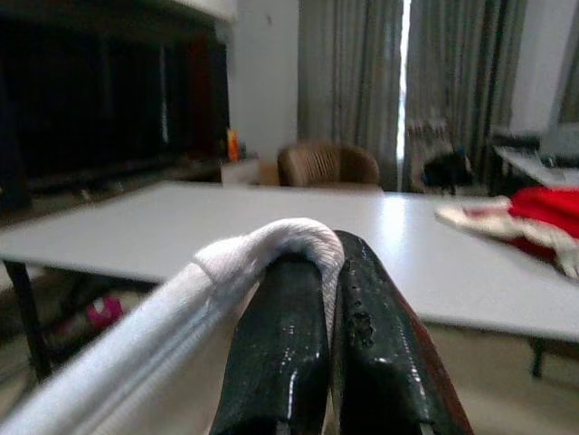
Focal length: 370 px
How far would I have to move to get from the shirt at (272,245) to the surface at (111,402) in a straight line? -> approximately 4.8 cm
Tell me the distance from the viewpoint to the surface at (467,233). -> approximately 81.9 cm
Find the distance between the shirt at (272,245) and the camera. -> approximately 7.8 cm
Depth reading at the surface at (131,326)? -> approximately 8.3 cm
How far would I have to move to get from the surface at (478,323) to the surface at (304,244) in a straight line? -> approximately 50.9 cm
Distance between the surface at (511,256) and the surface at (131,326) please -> approximately 76.3 cm
